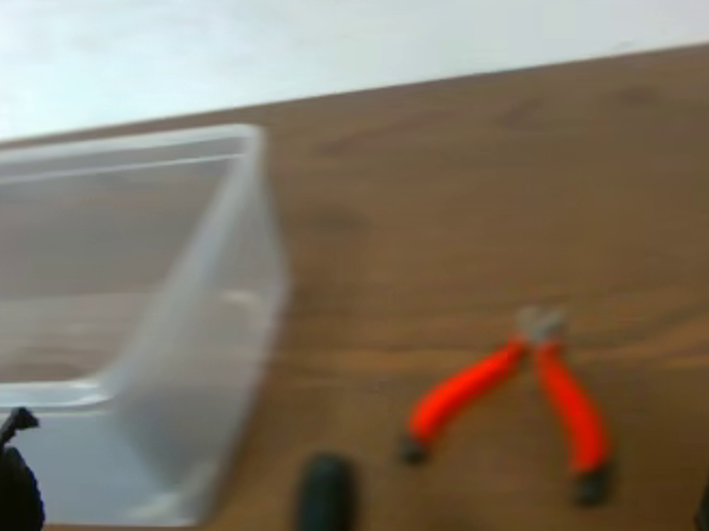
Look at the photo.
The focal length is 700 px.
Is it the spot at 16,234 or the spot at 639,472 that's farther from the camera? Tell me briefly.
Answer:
Looks like the spot at 16,234.
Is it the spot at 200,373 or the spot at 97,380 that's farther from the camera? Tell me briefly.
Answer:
Looks like the spot at 200,373.
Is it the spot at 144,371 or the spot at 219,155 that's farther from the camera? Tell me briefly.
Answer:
Looks like the spot at 219,155.
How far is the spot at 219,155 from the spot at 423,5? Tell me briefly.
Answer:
Roughly 26.9 cm in a straight line.
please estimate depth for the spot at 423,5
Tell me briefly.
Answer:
54.2 cm, roughly.
